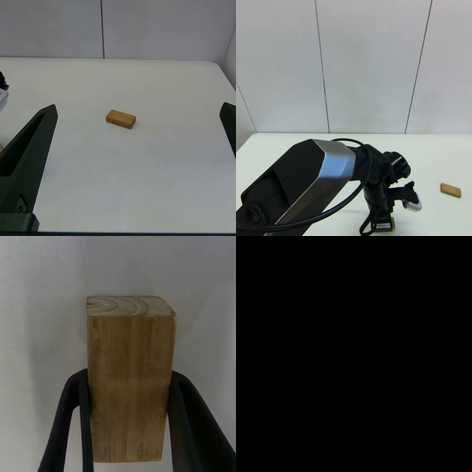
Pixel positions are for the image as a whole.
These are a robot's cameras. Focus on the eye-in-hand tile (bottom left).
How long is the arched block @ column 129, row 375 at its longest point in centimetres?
6.2 cm

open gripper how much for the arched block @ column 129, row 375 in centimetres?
2.8 cm

